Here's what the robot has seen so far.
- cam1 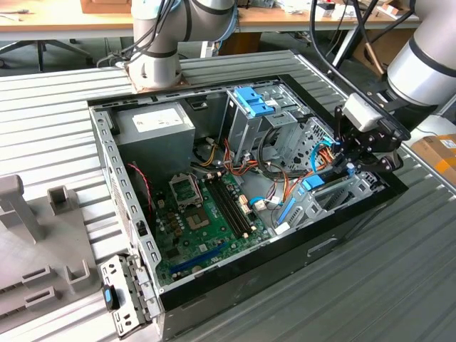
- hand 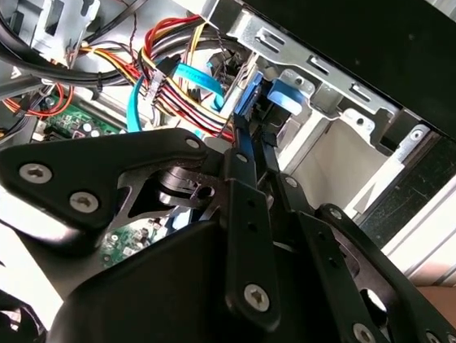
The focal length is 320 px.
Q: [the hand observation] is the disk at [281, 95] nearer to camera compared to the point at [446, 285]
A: Yes.
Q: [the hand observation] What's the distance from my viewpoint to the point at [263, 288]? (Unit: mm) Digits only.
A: 69
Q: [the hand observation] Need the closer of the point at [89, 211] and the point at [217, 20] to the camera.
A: point at [89, 211]
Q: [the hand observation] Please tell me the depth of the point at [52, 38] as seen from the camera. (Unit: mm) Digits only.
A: 240
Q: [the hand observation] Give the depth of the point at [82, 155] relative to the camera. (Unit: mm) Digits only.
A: 80
